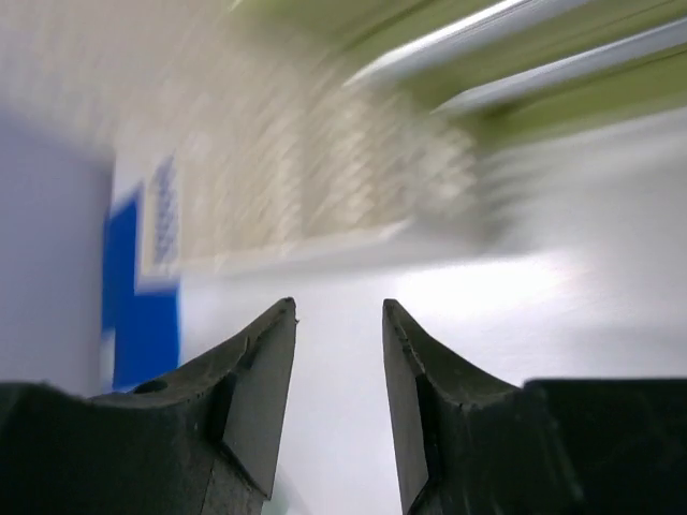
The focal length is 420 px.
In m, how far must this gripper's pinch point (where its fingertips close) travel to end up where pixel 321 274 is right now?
0.212

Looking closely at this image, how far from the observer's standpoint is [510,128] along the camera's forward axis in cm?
24.6

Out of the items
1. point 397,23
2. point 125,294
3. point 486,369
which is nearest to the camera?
point 397,23

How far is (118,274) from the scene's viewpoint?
67.5 centimetres

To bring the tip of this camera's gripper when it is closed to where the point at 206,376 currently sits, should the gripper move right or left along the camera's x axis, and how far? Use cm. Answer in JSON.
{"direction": "left", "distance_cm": 2.3}

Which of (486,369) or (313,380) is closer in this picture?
(486,369)

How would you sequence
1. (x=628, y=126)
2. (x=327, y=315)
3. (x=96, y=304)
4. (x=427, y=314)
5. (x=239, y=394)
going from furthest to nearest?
1. (x=96, y=304)
2. (x=327, y=315)
3. (x=427, y=314)
4. (x=628, y=126)
5. (x=239, y=394)

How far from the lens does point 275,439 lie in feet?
0.376

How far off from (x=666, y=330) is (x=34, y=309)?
826 millimetres

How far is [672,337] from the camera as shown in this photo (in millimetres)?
197

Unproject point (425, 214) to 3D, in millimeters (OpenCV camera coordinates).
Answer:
(38, -22, 220)

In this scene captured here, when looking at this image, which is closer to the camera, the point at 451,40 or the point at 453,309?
the point at 451,40

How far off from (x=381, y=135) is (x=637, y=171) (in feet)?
0.429

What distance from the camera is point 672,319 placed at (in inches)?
7.77

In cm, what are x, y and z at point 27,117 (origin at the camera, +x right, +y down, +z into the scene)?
(-54.7, -23.2, 70.2)

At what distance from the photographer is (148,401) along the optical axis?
0.060 meters

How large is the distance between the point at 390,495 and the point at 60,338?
2.155ft

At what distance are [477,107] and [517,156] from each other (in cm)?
6.9

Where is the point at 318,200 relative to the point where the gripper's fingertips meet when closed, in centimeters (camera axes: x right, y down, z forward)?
(-1.5, -5.1, 10.0)

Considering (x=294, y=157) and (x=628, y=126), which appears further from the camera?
(x=294, y=157)

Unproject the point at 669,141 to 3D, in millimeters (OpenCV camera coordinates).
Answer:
(155, -56, 204)

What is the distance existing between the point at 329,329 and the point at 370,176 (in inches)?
6.63

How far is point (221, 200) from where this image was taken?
1.056ft

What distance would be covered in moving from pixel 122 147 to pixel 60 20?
25.2 centimetres

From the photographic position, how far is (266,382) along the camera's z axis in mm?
102

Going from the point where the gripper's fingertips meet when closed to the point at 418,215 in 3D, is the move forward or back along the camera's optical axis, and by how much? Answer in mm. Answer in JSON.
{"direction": "forward", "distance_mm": 66}

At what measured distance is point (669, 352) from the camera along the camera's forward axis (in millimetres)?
197
